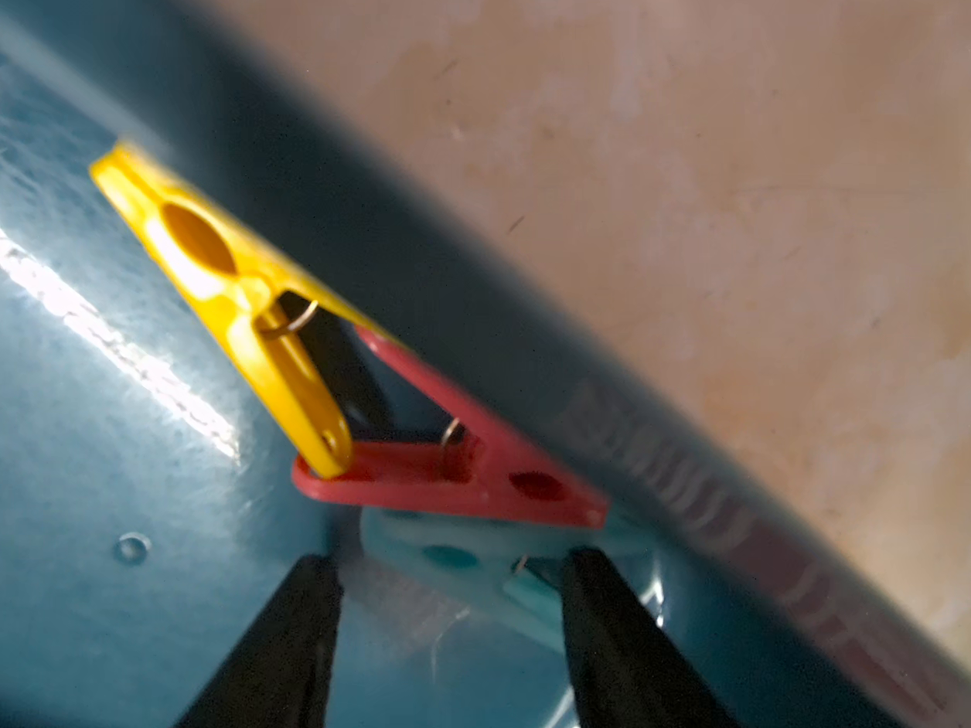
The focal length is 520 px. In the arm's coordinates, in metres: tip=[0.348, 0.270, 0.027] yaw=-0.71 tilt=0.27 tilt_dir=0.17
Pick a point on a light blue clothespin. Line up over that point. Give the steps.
Light blue clothespin: pixel (444, 558)
Where the gripper would land: (439, 571)
Offset right in the image ≈ 0.001 m
Offset up in the image ≈ 0.002 m
Image right, in the arm's axes = (cos(yaw), sin(yaw)) = (cos(-0.71), sin(-0.71)) = (0.758, -0.652)
Image up, in the arm's axes = (-sin(yaw), cos(yaw)) = (0.652, 0.758)
Move = offset right · image right + offset up · image up = 0.001 · (0.758, -0.652) + 0.002 · (0.652, 0.758) = (0.002, 0.001) m
New position = tip + move = (0.348, 0.270) + (0.002, 0.001) = (0.350, 0.271) m
Length of the move = √(0.002² + 0.001²) = 0.002 m
Lined up before moving (within 0.02 m)? 0.002 < 0.02, so yes
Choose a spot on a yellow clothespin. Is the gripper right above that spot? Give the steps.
Yellow clothespin: pixel (218, 277)
Where the gripper would land: (439, 571)
Offset right in the image ≈ -0.034 m
Offset up in the image ≈ 0.056 m
Image right, in the arm's axes = (cos(yaw), sin(yaw)) = (cos(-0.71), sin(-0.71)) = (0.758, -0.652)
Image up, in the arm's axes = (-sin(yaw), cos(yaw)) = (0.652, 0.758)
Move = offset right · image right + offset up · image up = -0.034 · (0.758, -0.652) + 0.056 · (0.652, 0.758) = (0.011, 0.065) m
New position = tip + move = (0.348, 0.270) + (0.011, 0.065) = (0.359, 0.335) m
Length of the move = √(0.011² + 0.065²) = 0.066 m
Lined up (within 0.02 m)? 0.066 ≥ 0.02, so no
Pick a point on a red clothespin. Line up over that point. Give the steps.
Red clothespin: pixel (460, 476)
Where the gripper would land: (439, 571)
Offset right in the image ≈ 0.002 m
Offset up in the image ≈ 0.022 m
Image right, in the arm's axes = (cos(yaw), sin(yaw)) = (cos(-0.71), sin(-0.71)) = (0.758, -0.652)
Image up, in the arm's axes = (-sin(yaw), cos(yaw)) = (0.652, 0.758)
Move = offset right · image right + offset up · image up = 0.002 · (0.758, -0.652) + 0.022 · (0.652, 0.758) = (0.016, 0.015) m
New position = tip + move = (0.348, 0.270) + (0.016, 0.015) = (0.364, 0.285) m
Length of the move = √(0.016² + 0.015²) = 0.022 m
Lined up before moving (within 0.02 m)? 0.022 ≥ 0.02, so no
